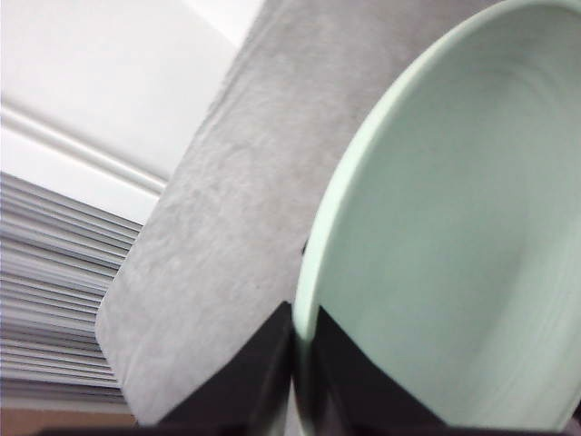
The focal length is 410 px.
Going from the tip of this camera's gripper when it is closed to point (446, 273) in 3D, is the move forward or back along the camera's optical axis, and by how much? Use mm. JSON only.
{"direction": "forward", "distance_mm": 22}

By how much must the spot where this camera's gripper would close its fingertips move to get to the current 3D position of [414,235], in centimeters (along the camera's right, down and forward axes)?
(3.7, -2.4, 0.9)

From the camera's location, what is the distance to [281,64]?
0.650 m

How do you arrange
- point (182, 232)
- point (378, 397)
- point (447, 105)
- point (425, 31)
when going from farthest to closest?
point (182, 232)
point (425, 31)
point (447, 105)
point (378, 397)

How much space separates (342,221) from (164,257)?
2.024ft

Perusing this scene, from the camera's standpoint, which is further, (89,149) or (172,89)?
(172,89)

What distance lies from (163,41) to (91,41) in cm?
22.5

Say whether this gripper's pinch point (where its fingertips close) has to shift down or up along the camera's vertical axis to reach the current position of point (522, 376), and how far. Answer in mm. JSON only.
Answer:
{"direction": "down", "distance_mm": 41}

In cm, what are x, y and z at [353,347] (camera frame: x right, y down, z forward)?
(1.2, 2.9, 9.2)

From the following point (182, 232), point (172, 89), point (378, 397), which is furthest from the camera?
point (172, 89)

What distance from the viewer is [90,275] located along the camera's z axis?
142.5 centimetres

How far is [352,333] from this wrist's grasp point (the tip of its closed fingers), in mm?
17

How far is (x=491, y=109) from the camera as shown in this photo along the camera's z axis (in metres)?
0.135

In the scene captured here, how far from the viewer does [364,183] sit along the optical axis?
4.17 inches

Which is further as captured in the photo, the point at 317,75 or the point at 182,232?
the point at 182,232

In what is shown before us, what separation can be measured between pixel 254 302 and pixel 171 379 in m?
0.169

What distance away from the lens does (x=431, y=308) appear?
5.73 inches

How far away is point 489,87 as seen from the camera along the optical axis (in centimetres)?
12.9

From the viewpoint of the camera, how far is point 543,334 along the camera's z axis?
184 mm

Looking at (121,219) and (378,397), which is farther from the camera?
(121,219)

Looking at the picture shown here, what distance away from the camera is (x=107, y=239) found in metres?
1.428

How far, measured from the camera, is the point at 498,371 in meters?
0.174

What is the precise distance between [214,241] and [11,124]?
92.4cm

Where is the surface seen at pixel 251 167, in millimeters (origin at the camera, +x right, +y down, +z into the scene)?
(-69, -73, 607)

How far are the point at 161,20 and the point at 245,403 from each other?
1.470m

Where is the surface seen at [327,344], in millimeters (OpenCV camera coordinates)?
(7, 29, 93)

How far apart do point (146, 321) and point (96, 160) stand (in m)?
0.869
